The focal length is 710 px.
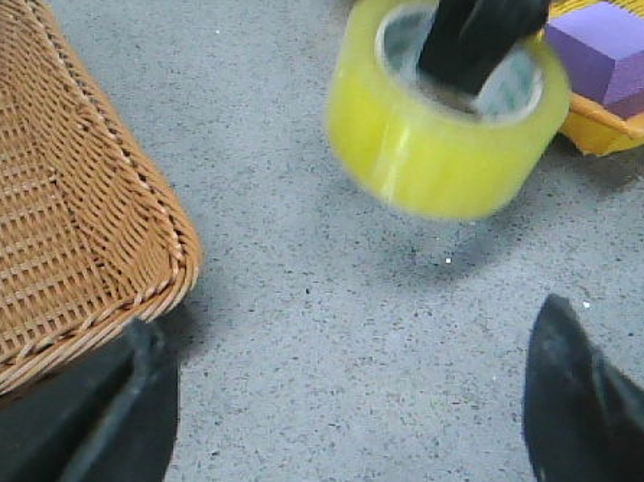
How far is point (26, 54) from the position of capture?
48.4 cm

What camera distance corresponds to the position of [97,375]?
92 mm

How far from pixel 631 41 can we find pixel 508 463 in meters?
0.274

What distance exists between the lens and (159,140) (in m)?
0.490

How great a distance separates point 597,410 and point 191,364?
301 mm

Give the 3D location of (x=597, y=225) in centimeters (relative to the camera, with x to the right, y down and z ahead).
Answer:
(16.8, -0.9, 42.5)

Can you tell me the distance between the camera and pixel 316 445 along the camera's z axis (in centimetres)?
33.6

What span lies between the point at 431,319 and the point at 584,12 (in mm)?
237

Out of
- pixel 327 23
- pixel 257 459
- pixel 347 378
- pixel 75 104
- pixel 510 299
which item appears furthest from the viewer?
pixel 327 23

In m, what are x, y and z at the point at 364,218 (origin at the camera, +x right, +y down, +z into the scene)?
(0.026, -0.014, 0.436)

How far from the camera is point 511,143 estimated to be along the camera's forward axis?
1.002 ft

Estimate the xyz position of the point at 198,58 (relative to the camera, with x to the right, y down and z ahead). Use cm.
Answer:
(-9.6, -14.3, 55.9)

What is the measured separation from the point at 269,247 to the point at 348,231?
1.92 inches

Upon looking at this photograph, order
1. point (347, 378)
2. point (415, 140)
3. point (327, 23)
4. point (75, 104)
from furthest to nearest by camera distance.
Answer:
point (327, 23), point (75, 104), point (347, 378), point (415, 140)

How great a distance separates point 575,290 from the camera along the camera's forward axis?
0.393m

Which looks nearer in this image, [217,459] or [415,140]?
[415,140]

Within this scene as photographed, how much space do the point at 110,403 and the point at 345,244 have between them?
0.334 m

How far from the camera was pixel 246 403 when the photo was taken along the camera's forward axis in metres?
0.352

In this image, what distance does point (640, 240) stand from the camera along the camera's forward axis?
41.7 centimetres

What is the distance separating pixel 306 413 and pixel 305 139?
21.0 centimetres

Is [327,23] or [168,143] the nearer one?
[168,143]

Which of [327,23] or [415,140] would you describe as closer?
[415,140]

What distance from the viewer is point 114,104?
0.519m
